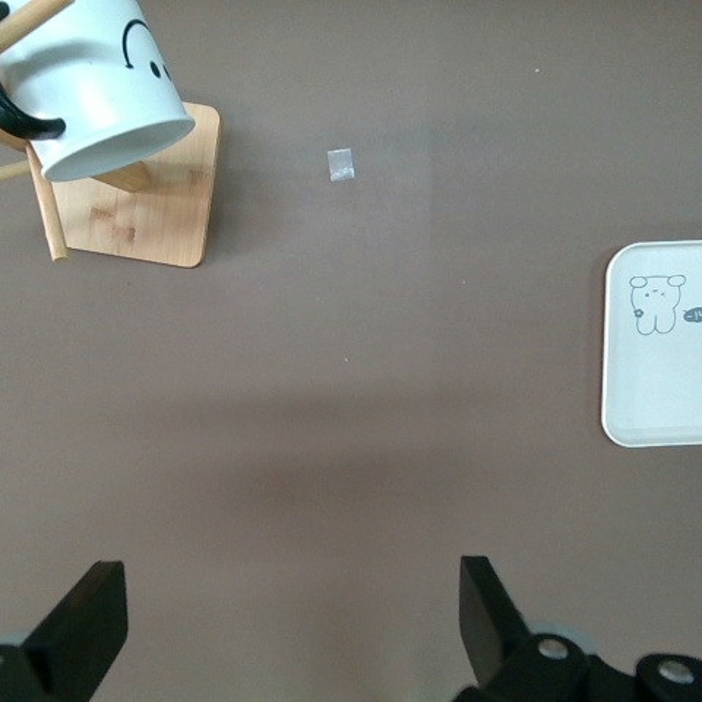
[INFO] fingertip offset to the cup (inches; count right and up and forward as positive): [-4.7, 7.5, 5.7]
